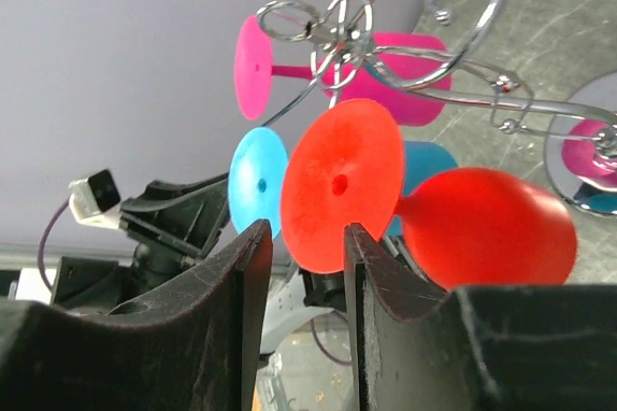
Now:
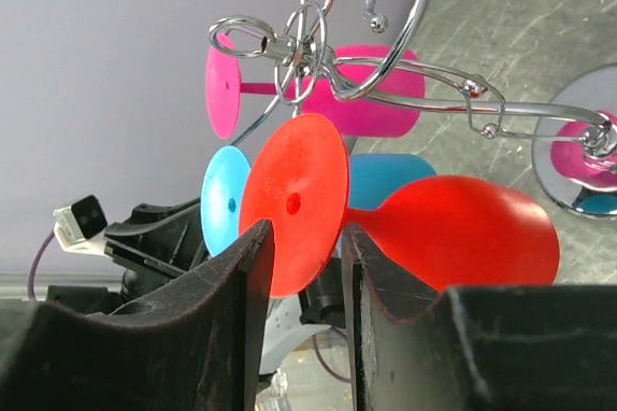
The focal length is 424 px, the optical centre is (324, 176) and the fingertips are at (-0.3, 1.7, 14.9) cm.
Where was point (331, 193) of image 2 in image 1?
[383, 175]
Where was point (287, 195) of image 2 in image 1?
[332, 176]
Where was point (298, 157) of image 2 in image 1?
[345, 140]
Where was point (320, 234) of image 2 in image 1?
[370, 213]
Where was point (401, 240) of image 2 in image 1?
[436, 227]
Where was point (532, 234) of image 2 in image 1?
[554, 229]
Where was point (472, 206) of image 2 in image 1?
[501, 198]
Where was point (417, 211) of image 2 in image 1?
[452, 200]
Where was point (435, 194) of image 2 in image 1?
[468, 184]
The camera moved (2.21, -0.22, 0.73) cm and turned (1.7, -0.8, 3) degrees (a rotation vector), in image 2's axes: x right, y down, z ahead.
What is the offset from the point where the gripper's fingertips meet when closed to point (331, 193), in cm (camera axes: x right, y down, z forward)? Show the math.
In image 1: (383, 175)
Lens distortion: small
With the camera's turn undone = (383, 175) rotated by (-1.7, 0.8, -3) degrees = (389, 184)
Shift in x = 389 - 331 = 58 px
Pixels from centre = 389 - 324 = 65 px
Depth = (focal length · move right - pixels from centre · move ahead) / shift = (424 · 2.21 - 65 · 0.73) / 58 = (937.04 - 47.45) / 58 = 889.59 / 58 = 15.3 cm
Right of the camera = (x - centre x) · depth / focal length = (331 - 324) · 15.3 / 424 = 0.3 cm
Down from the camera = (y - centre y) · depth / focal length = (193 - 176) · 15.3 / 424 = 0.6 cm
Offset = (right, down, depth) - fingertips = (0.3, 0.6, 15.3) - (-0.3, 1.7, 14.9) = (0.6, -1.1, 0.4) cm
Between the fingers? maybe
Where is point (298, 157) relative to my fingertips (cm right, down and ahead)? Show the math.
In image 1: (345, 140)
Lens distortion: small
With the camera's turn undone = (345, 140) rotated by (-1.7, 0.8, -3) degrees = (349, 151)
Shift in x = 349 - 298 = 51 px
Pixels from centre = 349 - 324 = 25 px
Depth = (focal length · move right - pixels from centre · move ahead) / shift = (424 · 2.21 - 25 · 0.73) / 51 = (937.04 - 18.25) / 51 = 918.79 / 51 = 18.0 cm
Right of the camera = (x - centre x) · depth / focal length = (298 - 324) · 18.0 / 424 = -1.1 cm
Down from the camera = (y - centre y) · depth / focal length = (157 - 176) · 18.0 / 424 = -0.8 cm
Offset = (right, down, depth) - fingertips = (-1.1, -0.8, 18.0) - (-0.3, 1.7, 14.9) = (-0.8, -2.5, 3.1) cm
Between the fingers? no
